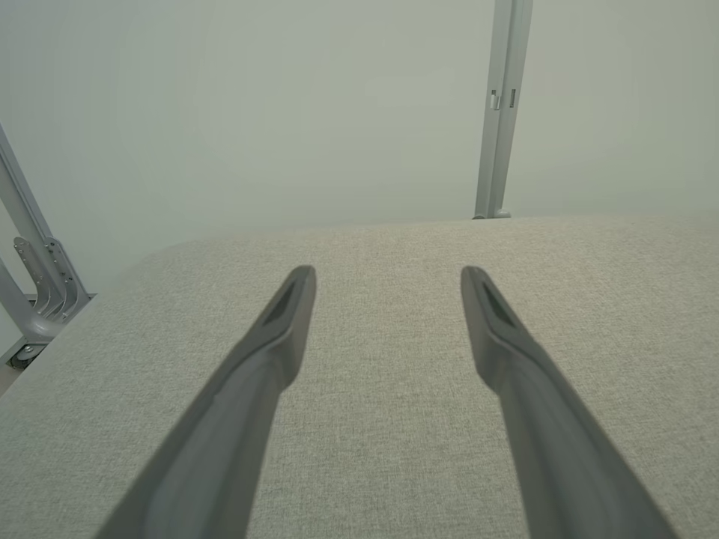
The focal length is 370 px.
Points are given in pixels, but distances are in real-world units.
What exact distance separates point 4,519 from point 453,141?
775mm

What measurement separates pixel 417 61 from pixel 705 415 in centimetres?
65.6

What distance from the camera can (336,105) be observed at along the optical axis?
69.4cm

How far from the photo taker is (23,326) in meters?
0.770

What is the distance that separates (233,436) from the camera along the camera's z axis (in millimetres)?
63

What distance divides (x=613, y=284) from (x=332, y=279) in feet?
0.929

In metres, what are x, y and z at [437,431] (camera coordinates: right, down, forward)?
(0.052, 0.107, 0.242)

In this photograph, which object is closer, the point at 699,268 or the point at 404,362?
the point at 404,362

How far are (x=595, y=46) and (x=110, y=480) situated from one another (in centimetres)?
91.0

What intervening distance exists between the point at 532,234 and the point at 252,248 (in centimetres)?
35.7

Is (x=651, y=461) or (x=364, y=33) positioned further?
(x=364, y=33)

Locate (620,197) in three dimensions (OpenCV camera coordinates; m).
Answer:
(0.603, -0.167, 0.798)

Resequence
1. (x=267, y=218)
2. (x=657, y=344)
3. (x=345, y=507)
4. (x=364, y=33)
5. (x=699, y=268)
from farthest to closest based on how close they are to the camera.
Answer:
1. (x=267, y=218)
2. (x=364, y=33)
3. (x=699, y=268)
4. (x=657, y=344)
5. (x=345, y=507)

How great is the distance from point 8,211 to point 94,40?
43.8 cm

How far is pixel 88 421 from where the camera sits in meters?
0.272

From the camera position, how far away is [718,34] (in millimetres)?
611

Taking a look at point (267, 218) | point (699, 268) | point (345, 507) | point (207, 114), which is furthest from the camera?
point (267, 218)

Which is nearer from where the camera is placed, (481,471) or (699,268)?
(481,471)

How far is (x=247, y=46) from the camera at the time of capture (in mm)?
641

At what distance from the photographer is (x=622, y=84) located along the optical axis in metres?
0.670

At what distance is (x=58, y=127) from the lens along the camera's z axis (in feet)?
2.340

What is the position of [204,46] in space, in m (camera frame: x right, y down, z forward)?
(-0.277, -0.398, 0.640)

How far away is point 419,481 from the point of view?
0.219m
